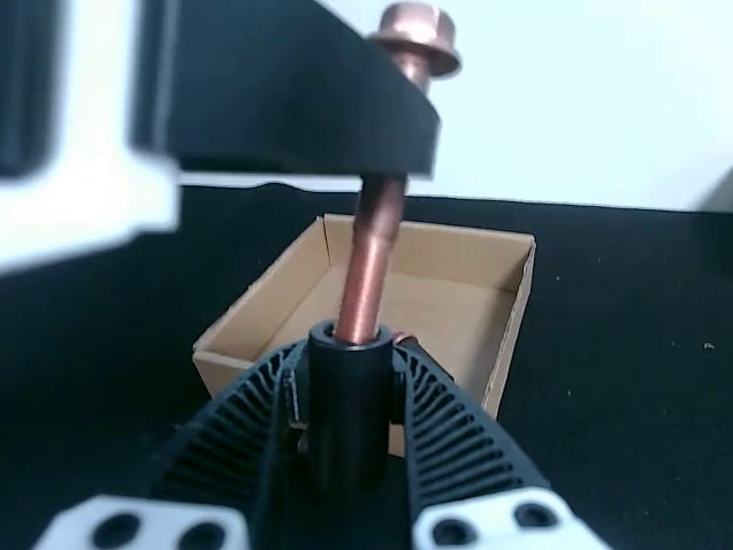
The depth of the black sleeve at pixel [346, 406] is 11.8 cm.
From the viewpoint of this photo, point [481, 33] is 40.9 cm away.
In camera coordinates, point [415, 505] has a depth of 8.1 cm.
Of point [350, 320] and point [383, 93], the more remote from the camera is point [350, 320].
As far as I can tell, point [417, 281] is 37.8 cm from the camera.
Measured point to point, the black sleeve at pixel [346, 406] and point [350, 320] are 2.0 cm apart.
